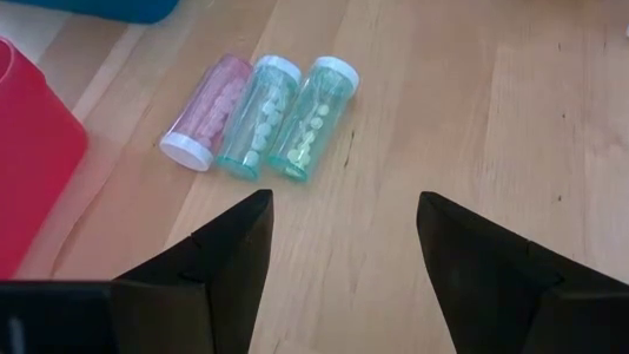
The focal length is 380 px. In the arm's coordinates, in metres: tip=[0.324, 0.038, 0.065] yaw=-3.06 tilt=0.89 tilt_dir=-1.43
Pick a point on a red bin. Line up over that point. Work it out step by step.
Red bin: pixel (8, 136)
Spot straight below the gripper: (346, 272)
Error right in the picture ≈ -0.145 m
Error up in the picture ≈ 0.047 m
Picture right, in the arm's axes = (cos(yaw), sin(yaw)) = (cos(-3.06), sin(-3.06)) = (-0.997, -0.082)
Picture up, in the arm's axes = (-sin(yaw), cos(yaw)) = (0.082, -0.997)
Move = error right × picture right + error up × picture up = -0.145 × (-0.997, -0.082) + 0.047 × (0.082, -0.997) = (0.148, -0.035) m
Target = tip + move = (0.324, 0.038) + (0.148, -0.035) = (0.472, 0.003) m
Length of the move = √(0.148² + (-0.035)²) = 0.152 m
Lined up before moving (within 0.02 m)? 0.152 ≥ 0.02, so no
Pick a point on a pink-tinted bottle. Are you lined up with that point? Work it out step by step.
Pink-tinted bottle: pixel (192, 141)
Spot straight below the gripper: (346, 272)
Error right in the picture ≈ -0.073 m
Error up in the picture ≈ 0.057 m
Picture right, in the arm's axes = (cos(yaw), sin(yaw)) = (cos(-3.06), sin(-3.06)) = (-0.997, -0.082)
Picture up, in the arm's axes = (-sin(yaw), cos(yaw)) = (0.082, -0.997)
Move = error right × picture right + error up × picture up = -0.073 × (-0.997, -0.082) + 0.057 × (0.082, -0.997) = (0.077, -0.051) m
Target = tip + move = (0.324, 0.038) + (0.077, -0.051) = (0.401, -0.013) m
Length of the move = √(0.077² + (-0.051)²) = 0.092 m
Lined up (within 0.02 m)? 0.092 ≥ 0.02, so no
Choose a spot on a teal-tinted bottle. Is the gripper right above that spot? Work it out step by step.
Teal-tinted bottle: pixel (330, 84)
Spot straight below the gripper: (346, 272)
Error right in the picture ≈ -0.005 m
Error up in the picture ≈ 0.089 m
Picture right, in the arm's axes = (cos(yaw), sin(yaw)) = (cos(-3.06), sin(-3.06)) = (-0.997, -0.082)
Picture up, in the arm's axes = (-sin(yaw), cos(yaw)) = (0.082, -0.997)
Move = error right × picture right + error up × picture up = -0.005 × (-0.997, -0.082) + 0.089 × (0.082, -0.997) = (0.012, -0.088) m
Target = tip + move = (0.324, 0.038) + (0.012, -0.088) = (0.336, -0.050) m
Length of the move = √(0.012² + (-0.088)²) = 0.089 m
Lined up (within 0.02 m)? 0.089 ≥ 0.02, so no
